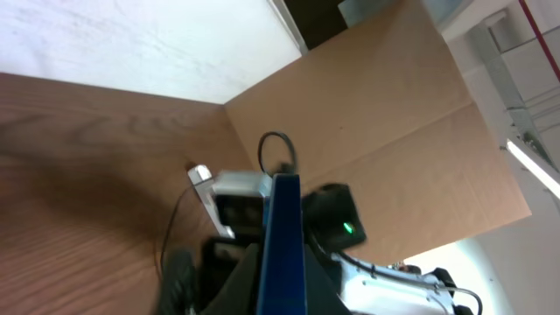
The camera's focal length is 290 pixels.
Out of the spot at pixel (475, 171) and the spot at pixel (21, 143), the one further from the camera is the spot at pixel (475, 171).
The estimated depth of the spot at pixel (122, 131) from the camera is 55.2 centimeters.
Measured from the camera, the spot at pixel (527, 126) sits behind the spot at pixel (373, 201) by 178.3 centimeters.
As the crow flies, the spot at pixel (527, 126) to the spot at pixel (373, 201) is 279.0 centimeters.
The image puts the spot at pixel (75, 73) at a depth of 47.5 centimeters.
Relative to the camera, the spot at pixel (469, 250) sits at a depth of 305.1 centimeters.
